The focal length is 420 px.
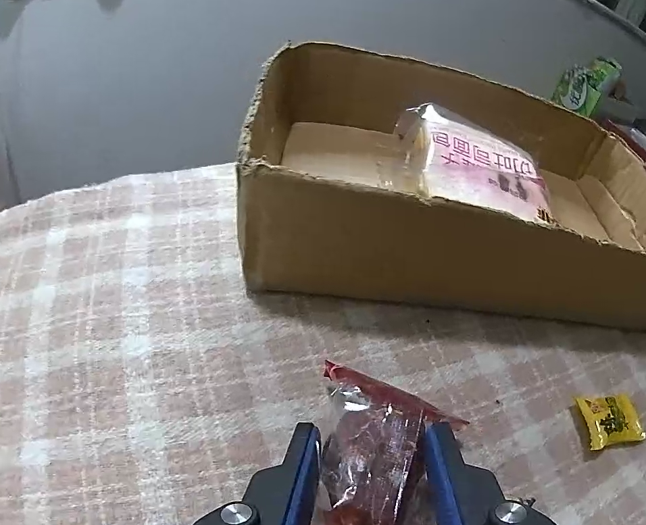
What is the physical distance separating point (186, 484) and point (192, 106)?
59.8cm

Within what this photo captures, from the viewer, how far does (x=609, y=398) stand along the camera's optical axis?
157 millimetres

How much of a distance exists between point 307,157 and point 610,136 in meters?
0.24

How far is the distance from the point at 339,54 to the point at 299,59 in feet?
0.09

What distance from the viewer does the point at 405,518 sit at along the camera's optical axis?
3.94 inches

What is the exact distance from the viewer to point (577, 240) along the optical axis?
144 millimetres

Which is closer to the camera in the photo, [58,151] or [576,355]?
[576,355]

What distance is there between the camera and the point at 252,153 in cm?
15.1

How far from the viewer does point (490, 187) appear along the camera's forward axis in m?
0.20

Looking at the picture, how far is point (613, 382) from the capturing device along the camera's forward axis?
17.1 cm

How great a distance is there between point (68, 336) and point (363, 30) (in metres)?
0.62

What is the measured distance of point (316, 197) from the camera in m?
0.14

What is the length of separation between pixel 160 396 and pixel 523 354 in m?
0.16

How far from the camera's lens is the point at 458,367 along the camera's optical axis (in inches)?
6.58

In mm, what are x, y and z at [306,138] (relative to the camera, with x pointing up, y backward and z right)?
(83, -271, -12)

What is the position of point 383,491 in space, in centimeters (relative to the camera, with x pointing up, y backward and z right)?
(-6.2, -10.1, 1.6)

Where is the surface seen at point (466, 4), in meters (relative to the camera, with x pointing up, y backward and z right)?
(0.463, -0.596, 0.228)

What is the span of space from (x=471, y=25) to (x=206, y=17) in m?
0.45

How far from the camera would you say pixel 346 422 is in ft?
0.39

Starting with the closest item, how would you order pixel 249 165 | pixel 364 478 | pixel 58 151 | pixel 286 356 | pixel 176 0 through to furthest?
1. pixel 364 478
2. pixel 249 165
3. pixel 286 356
4. pixel 176 0
5. pixel 58 151

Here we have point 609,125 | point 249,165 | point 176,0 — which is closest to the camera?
point 249,165

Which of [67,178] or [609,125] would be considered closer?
[67,178]
